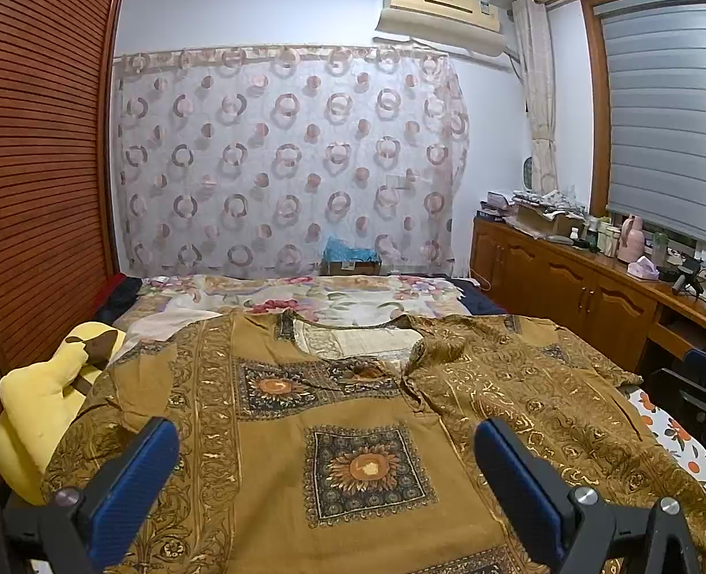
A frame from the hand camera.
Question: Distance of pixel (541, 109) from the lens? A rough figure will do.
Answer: 6 ft

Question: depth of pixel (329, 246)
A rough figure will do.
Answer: 7 ft

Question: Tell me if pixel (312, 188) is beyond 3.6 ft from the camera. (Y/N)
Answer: Y

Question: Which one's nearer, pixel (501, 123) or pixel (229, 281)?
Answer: pixel (229, 281)

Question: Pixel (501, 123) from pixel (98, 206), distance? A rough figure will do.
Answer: 8 ft

